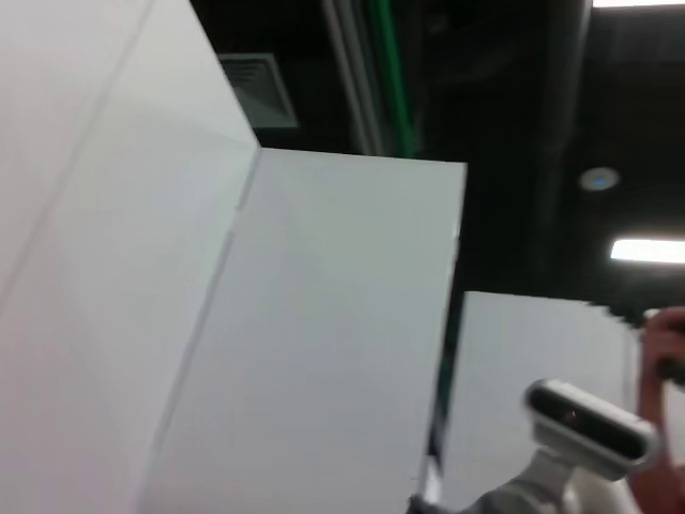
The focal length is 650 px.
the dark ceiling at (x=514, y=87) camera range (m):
2.93
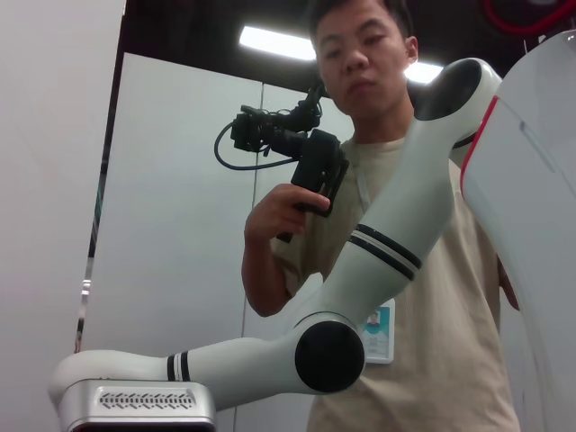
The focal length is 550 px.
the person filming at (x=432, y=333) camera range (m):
0.73
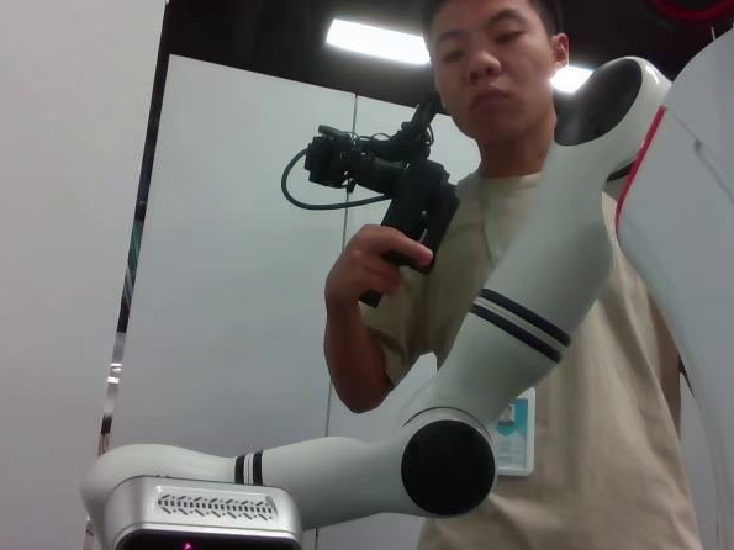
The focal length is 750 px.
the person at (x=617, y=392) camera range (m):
0.75
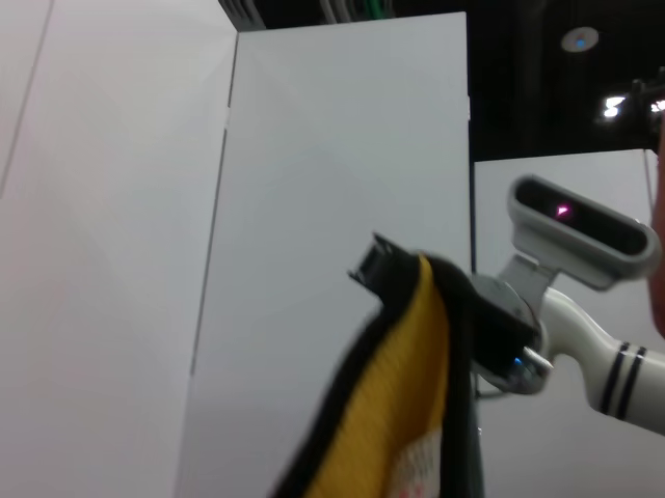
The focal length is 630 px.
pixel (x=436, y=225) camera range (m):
0.93
